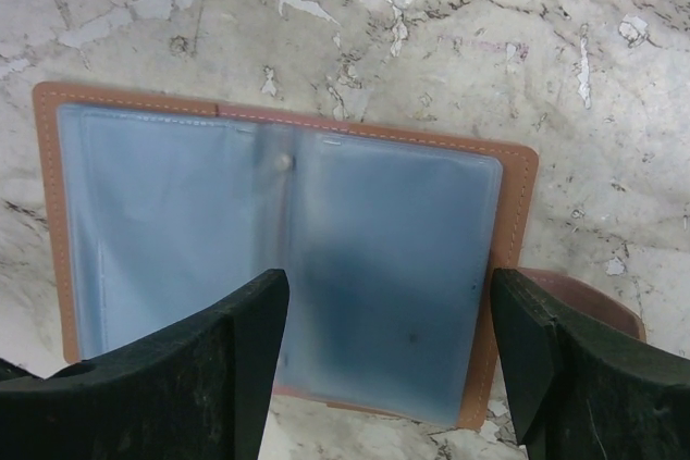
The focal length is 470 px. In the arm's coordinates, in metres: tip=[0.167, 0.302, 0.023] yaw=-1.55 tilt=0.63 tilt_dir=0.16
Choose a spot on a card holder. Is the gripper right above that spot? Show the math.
Card holder: at (213, 200)
Where the gripper would land: (393, 267)
Gap right in the picture ≈ -0.061 m
Gap up in the picture ≈ 0.022 m
Picture right, in the arm's axes = (cos(yaw), sin(yaw)) = (cos(-1.55), sin(-1.55)) = (0.021, -1.000)
Picture up, in the arm's axes = (-sin(yaw), cos(yaw)) = (1.000, 0.021)
Move = gap right × picture right + gap up × picture up = -0.061 × (0.021, -1.000) + 0.022 × (1.000, 0.021) = (0.021, 0.061) m
New position = tip + move = (0.167, 0.302) + (0.021, 0.061) = (0.188, 0.363) m
Distance to move = √(0.021² + 0.061²) = 0.065 m
Lined up (within 0.02 m)? 0.065 ≥ 0.02, so no
